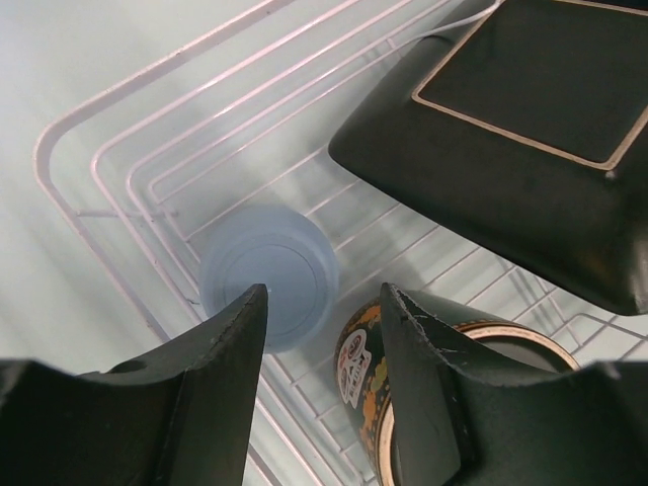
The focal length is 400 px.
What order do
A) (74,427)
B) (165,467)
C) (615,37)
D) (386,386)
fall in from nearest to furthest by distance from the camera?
(74,427) < (165,467) < (386,386) < (615,37)

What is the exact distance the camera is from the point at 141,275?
0.267 metres

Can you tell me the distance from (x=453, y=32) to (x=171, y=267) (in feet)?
0.777

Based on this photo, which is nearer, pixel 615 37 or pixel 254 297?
pixel 254 297

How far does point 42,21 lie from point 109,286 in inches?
7.02

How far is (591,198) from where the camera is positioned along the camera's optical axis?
0.562ft

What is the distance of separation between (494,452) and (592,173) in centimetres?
16.2

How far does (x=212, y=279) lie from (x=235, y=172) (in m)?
0.134

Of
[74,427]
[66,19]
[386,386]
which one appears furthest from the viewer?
[66,19]

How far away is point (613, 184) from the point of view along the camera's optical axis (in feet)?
0.560

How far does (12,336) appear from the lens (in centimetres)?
25.5

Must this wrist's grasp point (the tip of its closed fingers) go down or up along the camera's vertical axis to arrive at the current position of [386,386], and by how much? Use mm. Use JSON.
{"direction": "down", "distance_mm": 42}

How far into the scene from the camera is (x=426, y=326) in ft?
0.324

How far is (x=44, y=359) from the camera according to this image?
10.14 inches

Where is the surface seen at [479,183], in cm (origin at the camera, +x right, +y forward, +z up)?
(7.4, 19.3, 3.1)

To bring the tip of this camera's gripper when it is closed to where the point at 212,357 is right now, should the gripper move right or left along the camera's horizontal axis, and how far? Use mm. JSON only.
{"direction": "left", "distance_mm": 22}

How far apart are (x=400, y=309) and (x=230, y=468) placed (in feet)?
0.195

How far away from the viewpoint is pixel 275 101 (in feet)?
0.924

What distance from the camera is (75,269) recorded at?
26.1 centimetres

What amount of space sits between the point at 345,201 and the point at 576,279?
6.27 inches

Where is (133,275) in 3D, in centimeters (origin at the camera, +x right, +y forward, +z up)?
(-13.2, 26.7, -2.0)

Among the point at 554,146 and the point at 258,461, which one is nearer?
the point at 554,146

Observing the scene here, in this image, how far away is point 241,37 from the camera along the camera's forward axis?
278mm

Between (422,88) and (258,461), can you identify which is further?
(258,461)

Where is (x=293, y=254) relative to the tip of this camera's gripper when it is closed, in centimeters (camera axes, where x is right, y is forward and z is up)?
(-1.2, 1.3, 1.4)

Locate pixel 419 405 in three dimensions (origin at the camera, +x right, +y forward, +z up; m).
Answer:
(0.020, 0.085, -0.034)

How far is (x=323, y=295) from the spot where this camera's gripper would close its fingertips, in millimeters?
15
